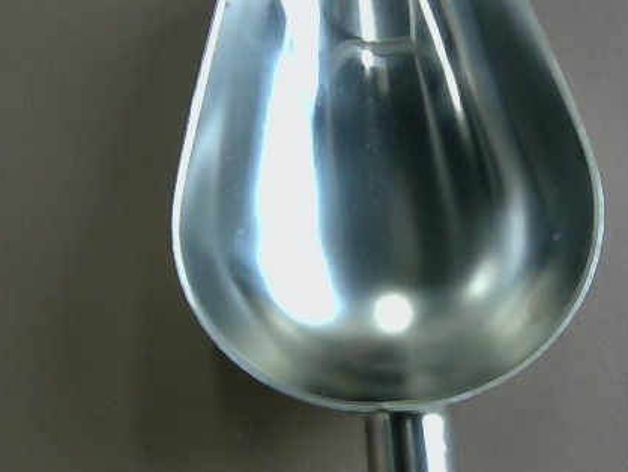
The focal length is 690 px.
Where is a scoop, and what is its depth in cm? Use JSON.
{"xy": [388, 203], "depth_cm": 17.5}
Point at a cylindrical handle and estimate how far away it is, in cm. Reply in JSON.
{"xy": [409, 444], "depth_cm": 14.5}
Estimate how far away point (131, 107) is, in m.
0.21
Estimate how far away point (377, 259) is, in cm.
17.0
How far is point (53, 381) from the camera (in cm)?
19.1
